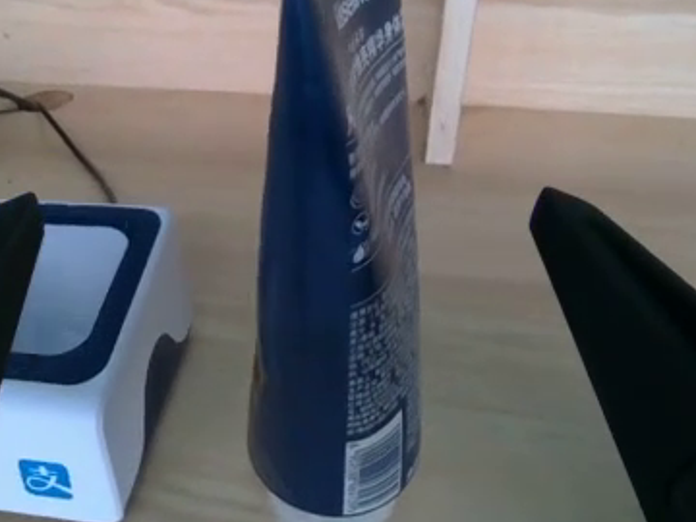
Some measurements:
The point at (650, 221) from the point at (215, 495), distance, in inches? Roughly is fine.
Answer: Approximately 12 in.
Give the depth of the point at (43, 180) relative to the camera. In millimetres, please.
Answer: The point at (43, 180) sits about 419 mm away.
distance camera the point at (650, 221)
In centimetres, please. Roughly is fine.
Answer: I'd estimate 40 cm.
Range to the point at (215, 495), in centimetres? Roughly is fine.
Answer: About 24 cm.
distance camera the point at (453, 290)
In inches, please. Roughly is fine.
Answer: The camera is 14 in from the point at (453, 290).
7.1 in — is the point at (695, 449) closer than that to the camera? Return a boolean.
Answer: true
